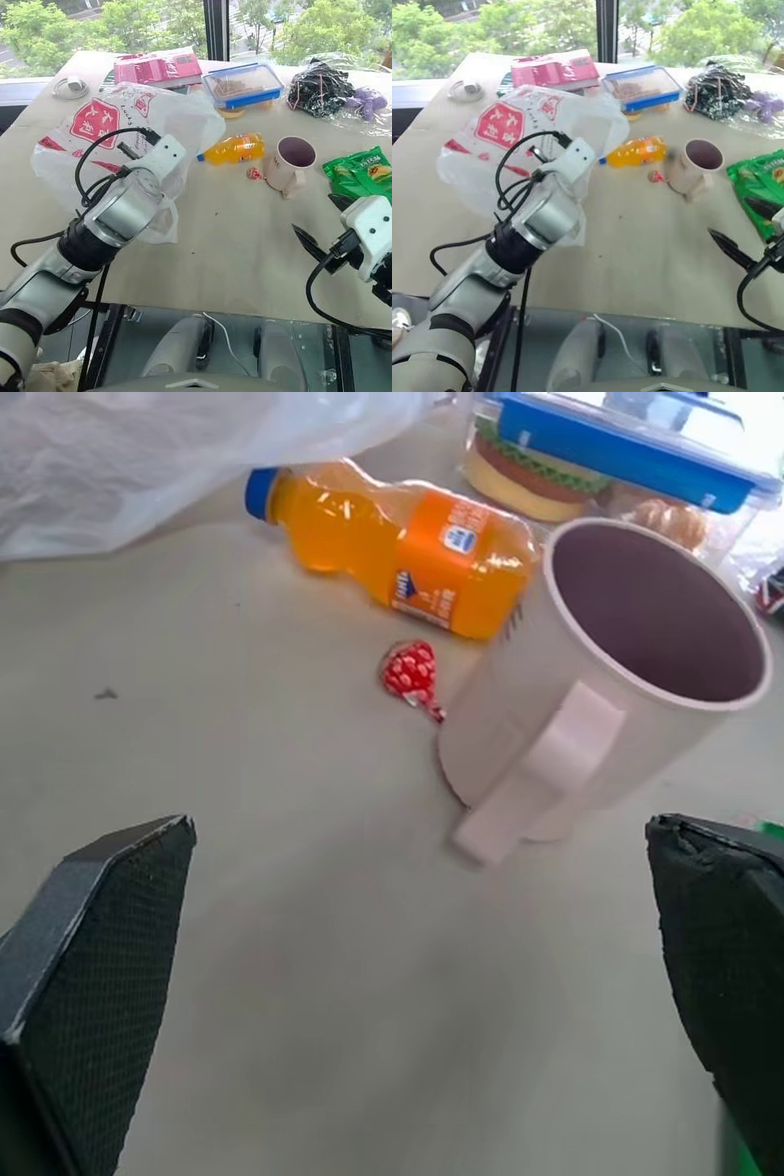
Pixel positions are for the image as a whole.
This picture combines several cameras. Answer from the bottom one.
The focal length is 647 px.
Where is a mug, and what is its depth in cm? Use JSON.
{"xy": [611, 670], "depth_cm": 18.0}
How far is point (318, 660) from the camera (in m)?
0.29
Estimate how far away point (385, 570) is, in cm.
30.1
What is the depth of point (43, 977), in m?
0.06
